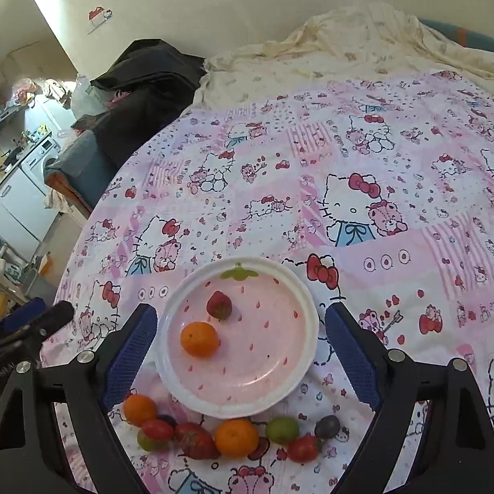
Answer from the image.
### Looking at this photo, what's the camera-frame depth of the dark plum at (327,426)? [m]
0.167 meters

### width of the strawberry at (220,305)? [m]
0.032 meters

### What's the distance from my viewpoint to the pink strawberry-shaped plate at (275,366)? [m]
0.240 meters

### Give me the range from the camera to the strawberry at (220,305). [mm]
287 millimeters

